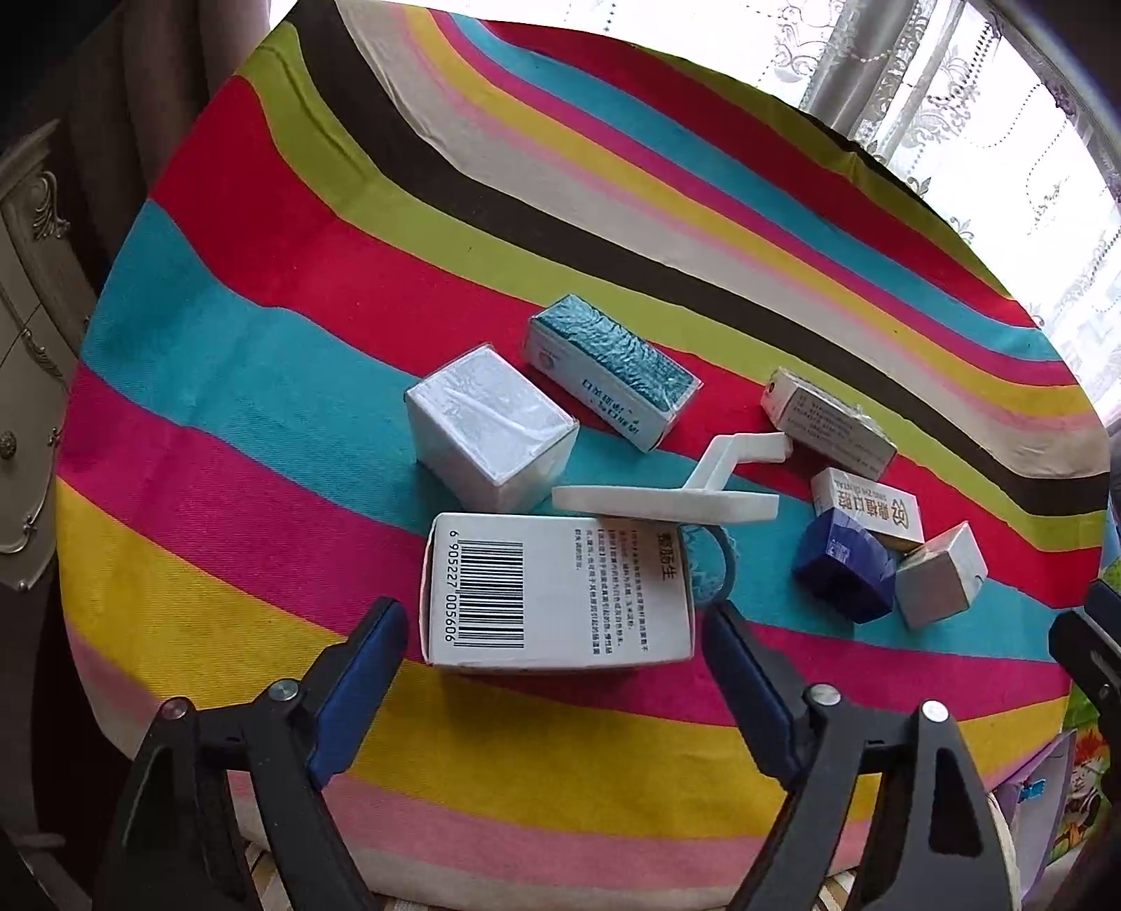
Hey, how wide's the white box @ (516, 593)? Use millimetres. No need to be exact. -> 39
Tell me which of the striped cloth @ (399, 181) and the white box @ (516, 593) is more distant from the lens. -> striped cloth
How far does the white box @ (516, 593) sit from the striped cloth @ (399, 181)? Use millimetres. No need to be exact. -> 229
